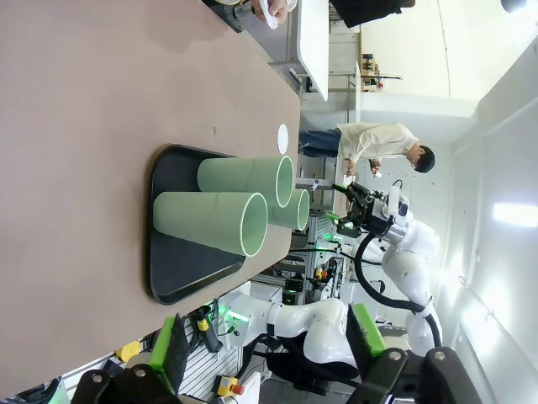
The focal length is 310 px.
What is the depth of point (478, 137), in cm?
324.3
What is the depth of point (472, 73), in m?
3.278
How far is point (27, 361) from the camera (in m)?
0.235
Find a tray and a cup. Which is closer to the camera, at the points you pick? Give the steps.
Tray: at (181, 267), depth ≈ 52.3 cm
Cup: at (223, 220), depth ≈ 37.5 cm
Comparison: 37.5 < 52.3
Closer: cup
